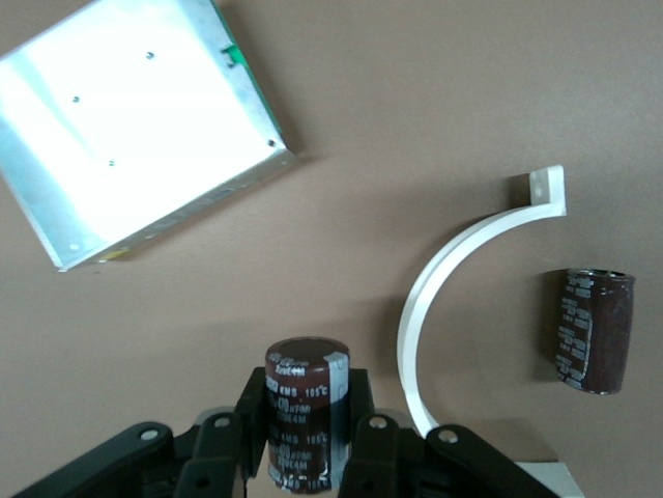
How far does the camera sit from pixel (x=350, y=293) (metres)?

0.234 m

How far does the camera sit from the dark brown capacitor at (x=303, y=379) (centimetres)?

12.7 cm

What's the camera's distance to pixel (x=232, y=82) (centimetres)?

18.4 cm

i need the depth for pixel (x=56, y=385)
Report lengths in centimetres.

25.0 cm

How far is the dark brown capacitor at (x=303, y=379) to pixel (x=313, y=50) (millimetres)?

176 mm

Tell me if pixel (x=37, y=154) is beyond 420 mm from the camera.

no

